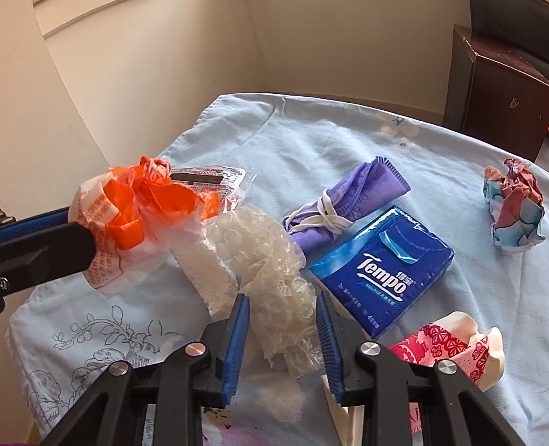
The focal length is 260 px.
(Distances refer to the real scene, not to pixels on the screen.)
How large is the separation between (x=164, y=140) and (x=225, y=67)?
46.7cm

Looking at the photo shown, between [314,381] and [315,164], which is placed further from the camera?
[315,164]

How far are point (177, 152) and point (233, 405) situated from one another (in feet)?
0.882

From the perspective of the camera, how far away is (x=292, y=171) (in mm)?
236

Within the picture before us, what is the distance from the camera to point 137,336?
156mm

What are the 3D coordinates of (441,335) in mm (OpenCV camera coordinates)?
(84, 56, 103)

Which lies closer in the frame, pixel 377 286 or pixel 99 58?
pixel 377 286

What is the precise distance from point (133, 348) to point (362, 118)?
300mm

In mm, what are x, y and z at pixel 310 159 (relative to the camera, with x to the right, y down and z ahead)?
(34, -60, 241)

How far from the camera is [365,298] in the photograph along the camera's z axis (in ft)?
0.403

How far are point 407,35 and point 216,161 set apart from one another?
42.33 inches

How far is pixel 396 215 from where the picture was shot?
0.493 feet

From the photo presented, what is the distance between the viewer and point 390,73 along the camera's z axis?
3.201ft

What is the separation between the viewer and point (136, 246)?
0.268 ft

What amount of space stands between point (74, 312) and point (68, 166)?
0.456 metres

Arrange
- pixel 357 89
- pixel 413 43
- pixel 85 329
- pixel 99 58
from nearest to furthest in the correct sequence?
pixel 85 329
pixel 99 58
pixel 413 43
pixel 357 89

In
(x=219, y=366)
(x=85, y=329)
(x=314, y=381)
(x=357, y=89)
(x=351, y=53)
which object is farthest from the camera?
(x=357, y=89)

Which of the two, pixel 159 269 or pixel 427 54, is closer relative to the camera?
pixel 159 269

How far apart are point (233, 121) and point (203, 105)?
88.3 cm

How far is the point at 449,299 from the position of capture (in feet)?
0.423

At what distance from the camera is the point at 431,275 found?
12.3 cm

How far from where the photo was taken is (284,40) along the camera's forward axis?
1.067 meters

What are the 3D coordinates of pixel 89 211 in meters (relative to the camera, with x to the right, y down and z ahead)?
(-0.063, -0.004, 0.073)
